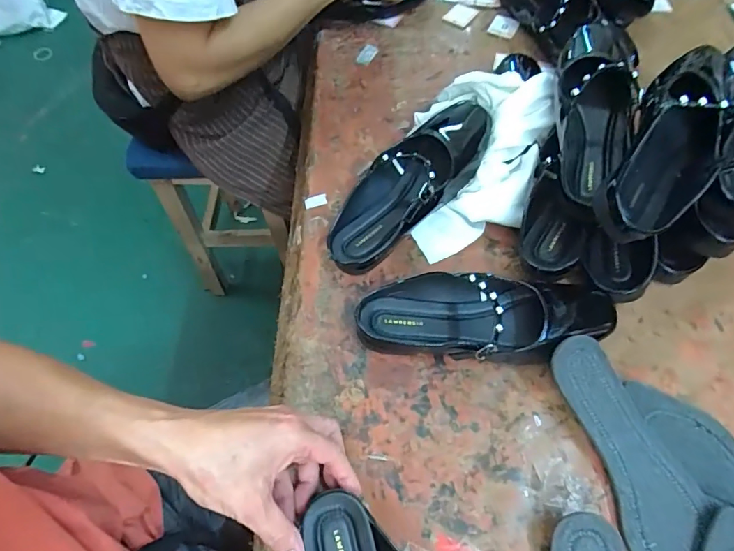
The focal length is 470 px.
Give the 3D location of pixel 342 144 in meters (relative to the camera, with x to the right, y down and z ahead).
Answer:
(-0.031, -0.163, 0.586)

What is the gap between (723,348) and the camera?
45.9 centimetres

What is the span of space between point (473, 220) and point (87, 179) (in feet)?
5.168

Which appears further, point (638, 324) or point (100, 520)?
point (638, 324)

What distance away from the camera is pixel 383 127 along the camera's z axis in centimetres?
60.5

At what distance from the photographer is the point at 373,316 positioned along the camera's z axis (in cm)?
46.3

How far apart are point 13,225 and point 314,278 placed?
1555 mm

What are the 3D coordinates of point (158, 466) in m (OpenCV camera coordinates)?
(-0.140, 0.128, 0.316)

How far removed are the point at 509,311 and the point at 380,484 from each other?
20.6 cm

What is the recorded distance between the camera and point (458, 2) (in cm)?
72.5

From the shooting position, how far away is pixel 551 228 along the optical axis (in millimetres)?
476

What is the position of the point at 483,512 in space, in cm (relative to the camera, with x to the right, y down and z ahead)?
(9.8, 19.8, 39.1)

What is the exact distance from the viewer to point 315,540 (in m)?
0.362

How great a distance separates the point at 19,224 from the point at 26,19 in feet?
3.018

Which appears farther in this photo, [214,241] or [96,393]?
[214,241]

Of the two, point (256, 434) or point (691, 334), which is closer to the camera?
point (256, 434)

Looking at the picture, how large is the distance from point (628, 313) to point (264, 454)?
1.247 ft

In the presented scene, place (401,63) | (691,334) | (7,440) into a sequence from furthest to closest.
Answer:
1. (401,63)
2. (691,334)
3. (7,440)

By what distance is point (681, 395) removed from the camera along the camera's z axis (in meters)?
0.433

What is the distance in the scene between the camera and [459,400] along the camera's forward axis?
1.430 ft

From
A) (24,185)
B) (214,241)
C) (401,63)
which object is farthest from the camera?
(24,185)

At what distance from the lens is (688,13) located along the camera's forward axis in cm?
71.9

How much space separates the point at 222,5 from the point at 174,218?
56.9 centimetres
